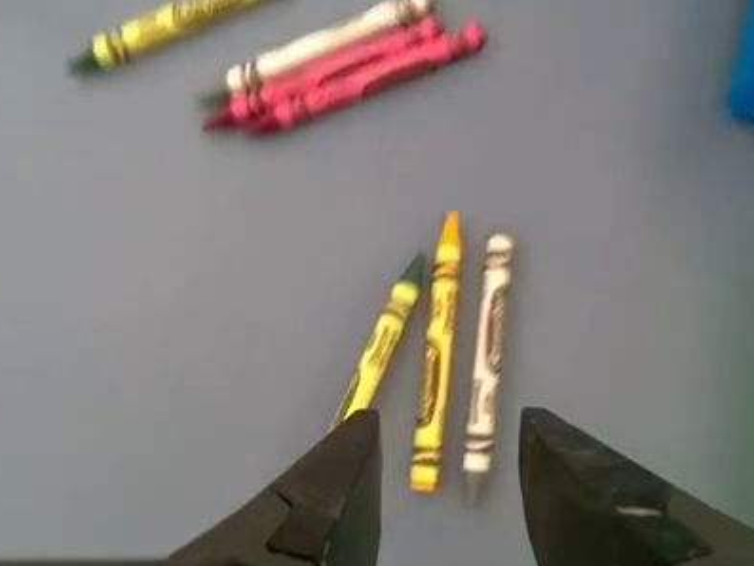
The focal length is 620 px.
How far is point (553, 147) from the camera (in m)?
0.216
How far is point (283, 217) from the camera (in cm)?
21.6
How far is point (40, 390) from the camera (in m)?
0.209
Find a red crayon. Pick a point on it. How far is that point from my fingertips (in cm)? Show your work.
Where the fingertips would meet: at (454, 444), depth ≈ 10.9 cm
Red crayon: at (454, 46), depth ≈ 21.5 cm
Forward = object depth − fingertip depth = 21.5 − 10.9 = 10.6 cm
Right of the fingertips ≈ 1.0 cm
Down from the fingertips ≈ -12.1 cm
Straight-line distance = √(forward² + right² + down²) = √(10.6² + 1.0² + (-12.1)²) = 16.1 cm
